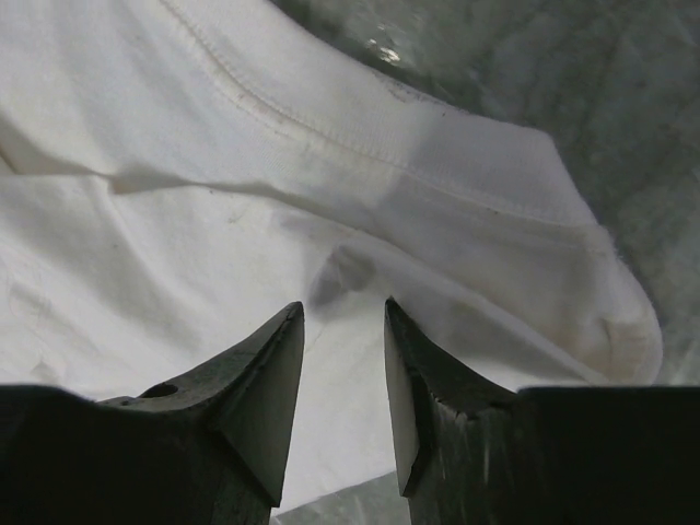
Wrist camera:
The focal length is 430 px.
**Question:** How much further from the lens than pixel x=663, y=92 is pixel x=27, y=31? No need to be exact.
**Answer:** about 5 centimetres

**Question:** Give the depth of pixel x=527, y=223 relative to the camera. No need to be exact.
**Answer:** about 11 centimetres

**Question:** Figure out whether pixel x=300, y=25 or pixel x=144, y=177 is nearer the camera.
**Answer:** pixel x=300, y=25

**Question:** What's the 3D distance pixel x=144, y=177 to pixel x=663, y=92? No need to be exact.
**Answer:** about 16 centimetres

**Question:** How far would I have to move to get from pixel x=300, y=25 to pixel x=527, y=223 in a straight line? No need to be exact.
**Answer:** about 8 centimetres

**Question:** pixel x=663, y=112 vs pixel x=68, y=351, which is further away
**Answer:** pixel x=68, y=351

